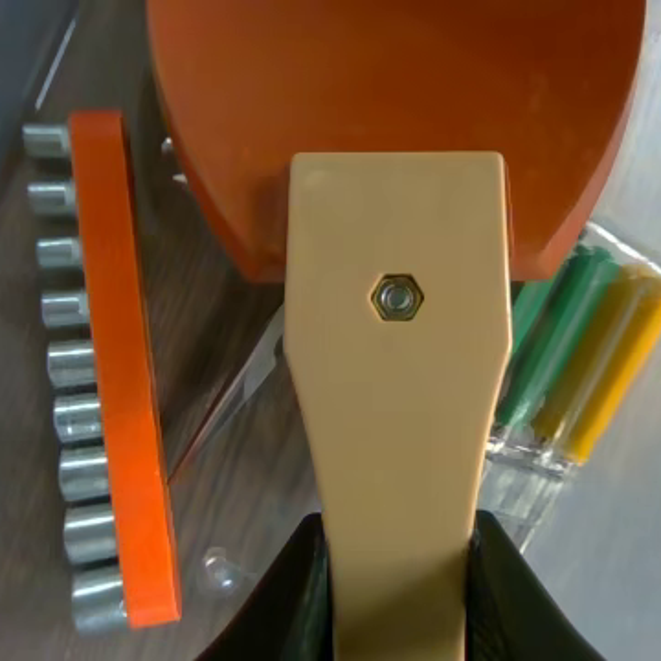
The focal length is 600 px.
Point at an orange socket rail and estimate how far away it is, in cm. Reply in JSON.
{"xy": [101, 177], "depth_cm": 13.0}
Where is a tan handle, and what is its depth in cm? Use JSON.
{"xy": [395, 213], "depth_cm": 8.4}
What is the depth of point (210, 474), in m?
0.16
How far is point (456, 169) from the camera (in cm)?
8.3
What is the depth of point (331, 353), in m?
0.08
